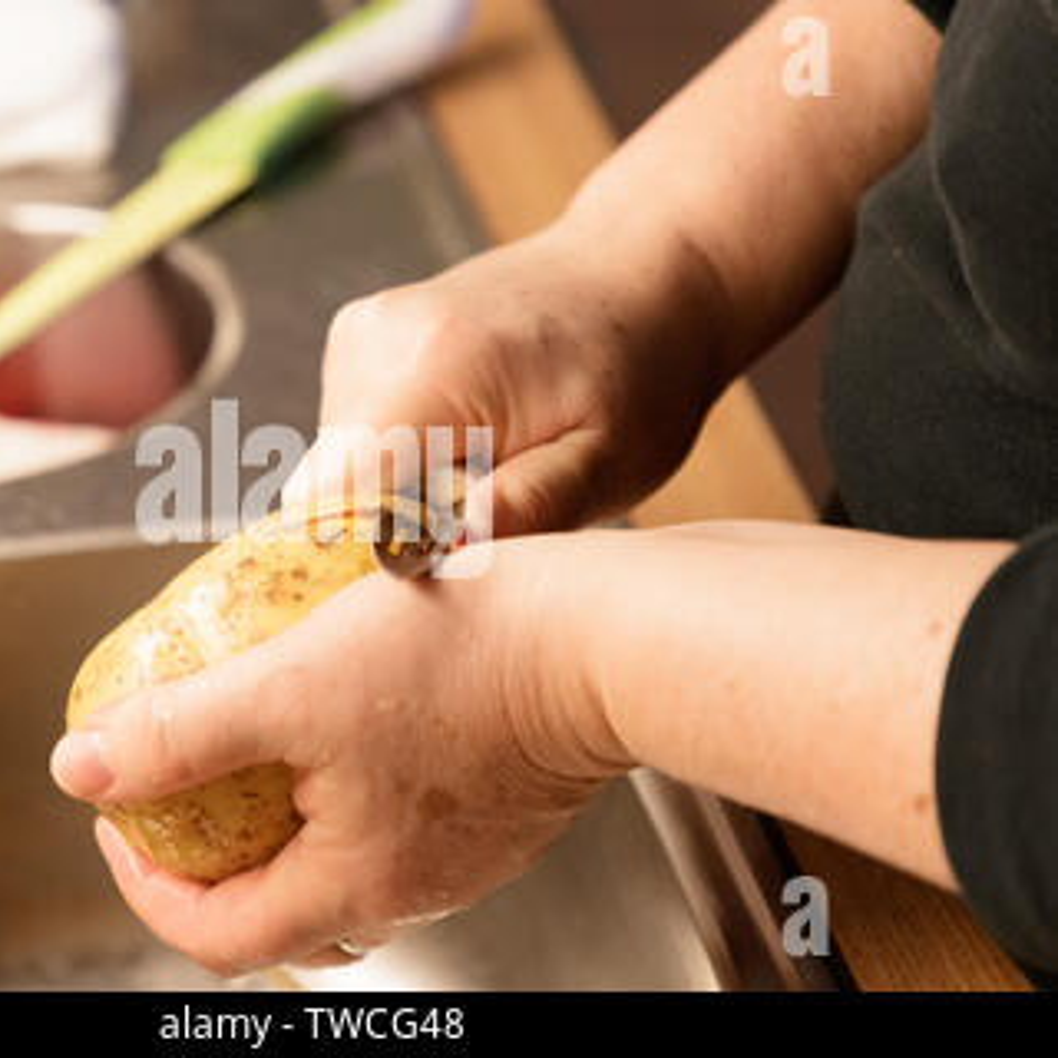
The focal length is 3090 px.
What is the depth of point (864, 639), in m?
0.538
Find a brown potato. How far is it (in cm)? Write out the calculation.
Pixel: (203, 639)
Edge pixels: (166, 867), (272, 517)
Apparent size = √((272 − 166)² + (867 − 517)²) = 366 px
Real size ≈ 7.5 cm
Depth = focal length × real size / apparent size = 3090 × 7.5 / 366 = 63.3 cm
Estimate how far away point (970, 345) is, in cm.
66.7
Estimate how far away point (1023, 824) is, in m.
0.515
